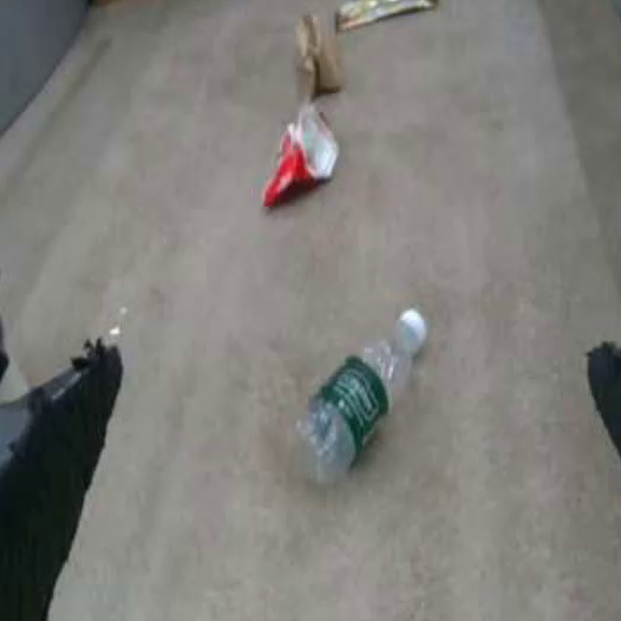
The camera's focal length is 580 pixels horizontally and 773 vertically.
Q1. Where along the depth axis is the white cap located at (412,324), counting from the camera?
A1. 610 mm

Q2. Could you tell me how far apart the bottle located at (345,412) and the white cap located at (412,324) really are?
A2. 128 mm

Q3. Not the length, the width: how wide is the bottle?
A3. 58 mm

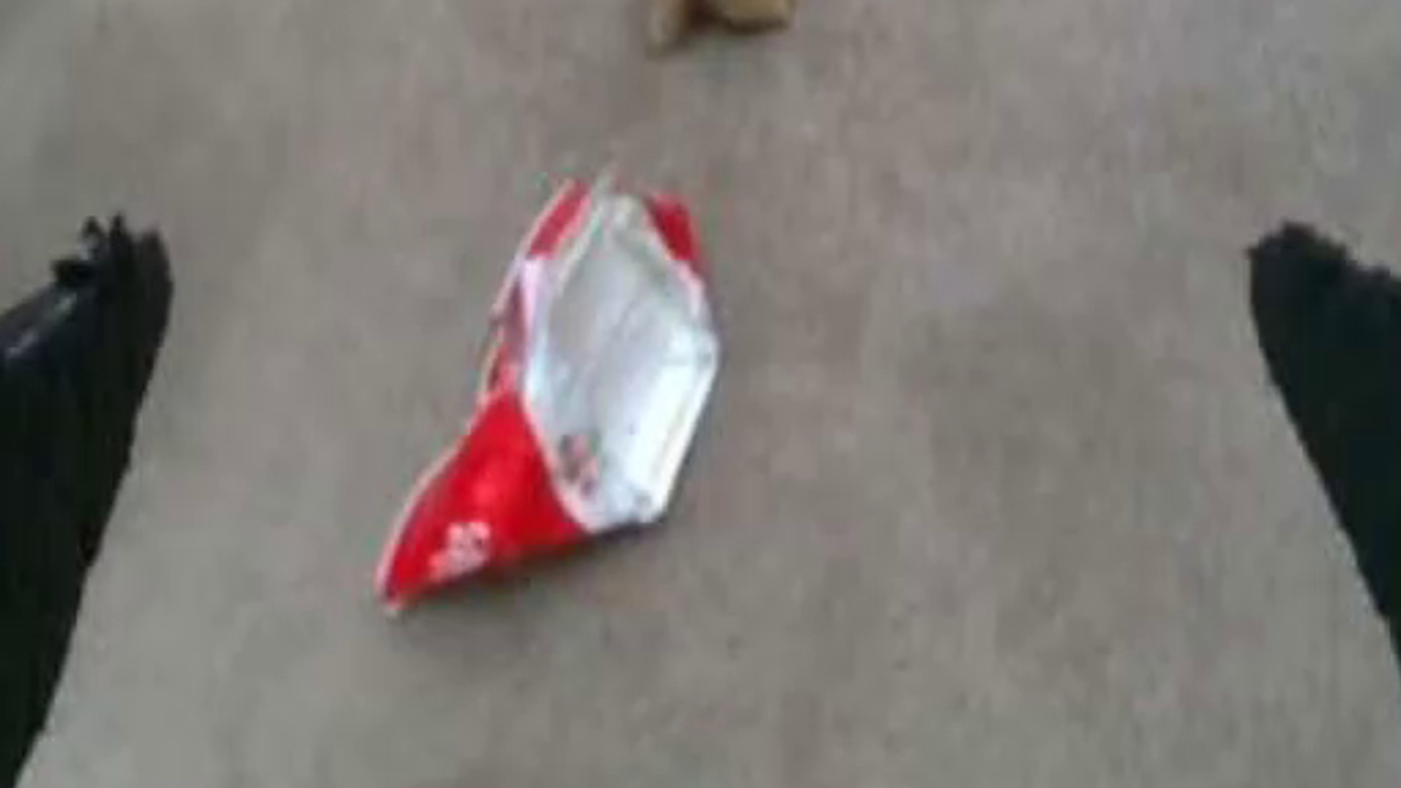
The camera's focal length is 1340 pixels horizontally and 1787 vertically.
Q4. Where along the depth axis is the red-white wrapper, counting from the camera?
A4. 488 mm

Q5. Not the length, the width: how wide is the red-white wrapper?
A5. 76 mm

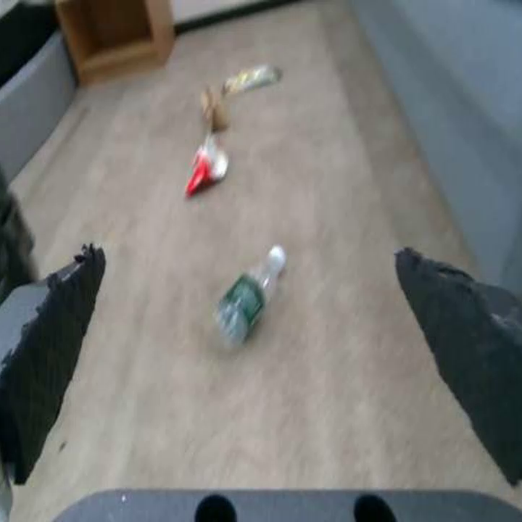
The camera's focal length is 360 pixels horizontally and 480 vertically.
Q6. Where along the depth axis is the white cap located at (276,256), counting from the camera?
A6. 646 mm

